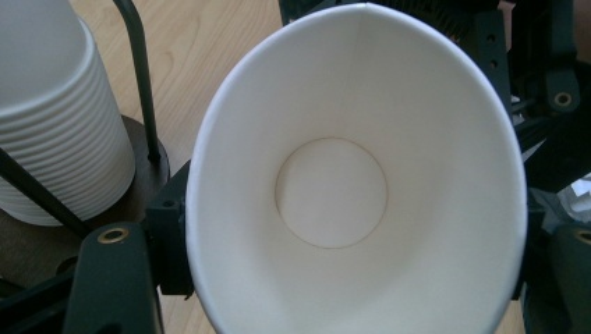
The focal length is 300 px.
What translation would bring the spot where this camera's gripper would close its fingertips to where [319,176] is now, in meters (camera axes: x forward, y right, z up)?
(0.009, 0.000, 0.004)

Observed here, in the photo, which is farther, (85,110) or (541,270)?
(85,110)

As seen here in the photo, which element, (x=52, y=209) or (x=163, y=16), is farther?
(x=163, y=16)

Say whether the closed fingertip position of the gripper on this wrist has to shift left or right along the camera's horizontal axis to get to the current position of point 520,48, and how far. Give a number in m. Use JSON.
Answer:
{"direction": "right", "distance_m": 0.085}

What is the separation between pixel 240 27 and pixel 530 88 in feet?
0.940

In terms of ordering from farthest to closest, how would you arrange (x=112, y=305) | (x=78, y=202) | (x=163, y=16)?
(x=163, y=16) → (x=78, y=202) → (x=112, y=305)

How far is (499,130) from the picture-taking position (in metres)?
0.062

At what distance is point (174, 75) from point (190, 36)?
0.192ft

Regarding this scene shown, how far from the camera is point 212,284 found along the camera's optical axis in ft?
0.215

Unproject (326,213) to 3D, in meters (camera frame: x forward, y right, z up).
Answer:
(0.121, 0.012, -0.019)

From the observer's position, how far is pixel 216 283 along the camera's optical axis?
67 mm

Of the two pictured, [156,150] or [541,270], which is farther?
[156,150]

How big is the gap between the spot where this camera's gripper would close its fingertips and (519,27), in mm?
107

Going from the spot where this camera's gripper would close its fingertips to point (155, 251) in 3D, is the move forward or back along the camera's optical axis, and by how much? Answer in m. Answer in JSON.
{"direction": "back", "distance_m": 0.046}

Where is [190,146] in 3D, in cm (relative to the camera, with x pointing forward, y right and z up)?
(23.8, -8.3, 1.6)

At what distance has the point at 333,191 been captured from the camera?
0.121 metres

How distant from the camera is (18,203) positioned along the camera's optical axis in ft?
0.495

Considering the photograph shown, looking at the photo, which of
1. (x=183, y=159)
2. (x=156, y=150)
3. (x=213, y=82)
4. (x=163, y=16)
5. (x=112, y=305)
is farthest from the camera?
(x=163, y=16)

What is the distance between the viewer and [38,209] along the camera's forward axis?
0.157m

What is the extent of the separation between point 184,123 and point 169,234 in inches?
7.77

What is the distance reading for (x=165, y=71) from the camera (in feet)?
0.889

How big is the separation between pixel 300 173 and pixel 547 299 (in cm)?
8.3

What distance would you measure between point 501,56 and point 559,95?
27mm

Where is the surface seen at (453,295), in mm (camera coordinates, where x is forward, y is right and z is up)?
(69, 36, -29)

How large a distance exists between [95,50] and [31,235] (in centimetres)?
11.6

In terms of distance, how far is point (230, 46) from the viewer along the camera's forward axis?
31.0cm

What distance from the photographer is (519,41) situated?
12.6cm
